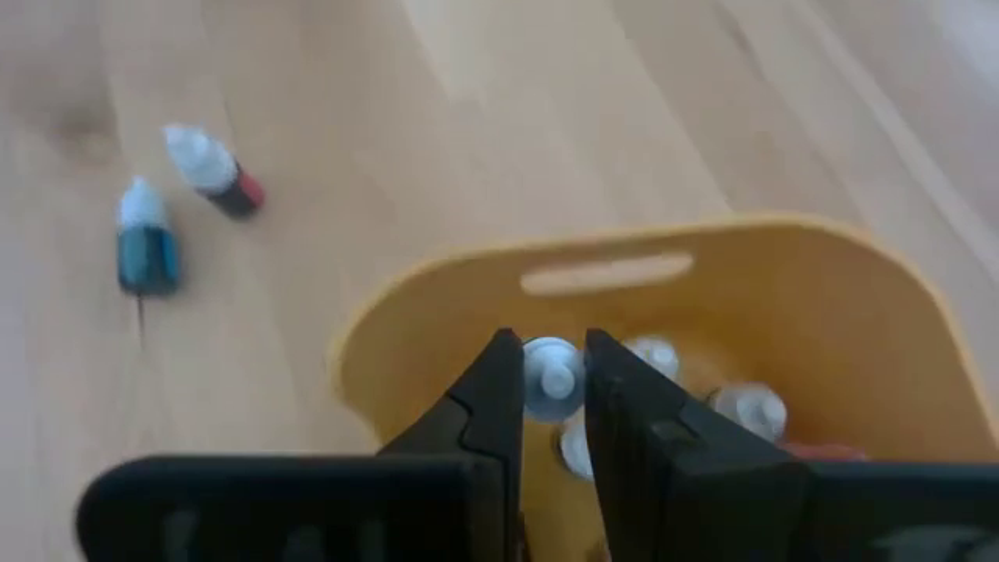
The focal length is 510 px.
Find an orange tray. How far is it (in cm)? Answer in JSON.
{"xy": [625, 259], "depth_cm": 13.3}
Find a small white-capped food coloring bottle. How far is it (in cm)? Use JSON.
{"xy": [550, 372], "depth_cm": 9.5}
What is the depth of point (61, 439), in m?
0.18
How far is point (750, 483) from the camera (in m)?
0.05
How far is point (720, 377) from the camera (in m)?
0.18
